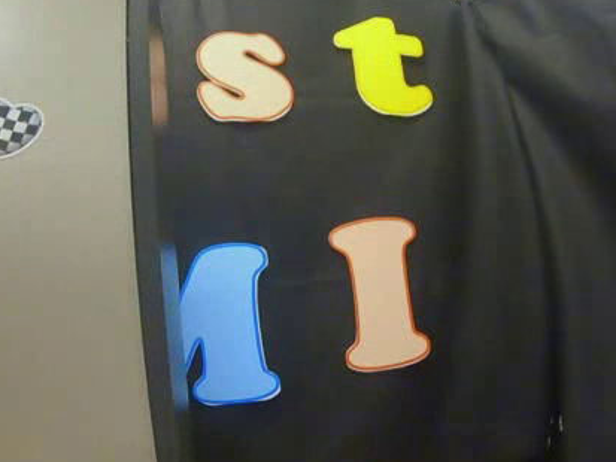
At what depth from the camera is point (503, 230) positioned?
82.5 cm

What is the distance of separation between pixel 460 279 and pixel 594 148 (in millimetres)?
380

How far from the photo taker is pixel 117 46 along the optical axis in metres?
0.28

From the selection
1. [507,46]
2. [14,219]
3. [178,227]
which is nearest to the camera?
[14,219]

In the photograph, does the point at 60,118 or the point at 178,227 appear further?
the point at 178,227

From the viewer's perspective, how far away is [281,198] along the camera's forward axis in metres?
0.78

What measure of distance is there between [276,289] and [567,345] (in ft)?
1.73

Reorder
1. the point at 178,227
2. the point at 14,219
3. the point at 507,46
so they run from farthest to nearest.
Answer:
the point at 507,46
the point at 178,227
the point at 14,219

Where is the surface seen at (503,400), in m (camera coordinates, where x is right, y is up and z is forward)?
(0.368, -0.325, 0.760)

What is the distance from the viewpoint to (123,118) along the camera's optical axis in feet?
0.91

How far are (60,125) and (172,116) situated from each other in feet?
1.73

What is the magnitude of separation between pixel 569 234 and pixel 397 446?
1.696 ft

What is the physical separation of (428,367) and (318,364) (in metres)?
0.20

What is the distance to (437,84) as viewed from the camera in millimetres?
907

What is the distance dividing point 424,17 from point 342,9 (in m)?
0.19

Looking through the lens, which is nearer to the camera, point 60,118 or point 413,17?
point 60,118

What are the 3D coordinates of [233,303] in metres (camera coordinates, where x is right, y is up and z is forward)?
(-0.114, -0.127, 0.719)

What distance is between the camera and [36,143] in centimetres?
25.5

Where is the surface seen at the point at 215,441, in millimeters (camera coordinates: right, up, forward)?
(-136, -376, 669)

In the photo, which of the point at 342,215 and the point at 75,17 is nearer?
the point at 75,17

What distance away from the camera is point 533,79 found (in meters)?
0.84

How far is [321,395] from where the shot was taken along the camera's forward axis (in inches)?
28.61

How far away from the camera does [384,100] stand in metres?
0.87
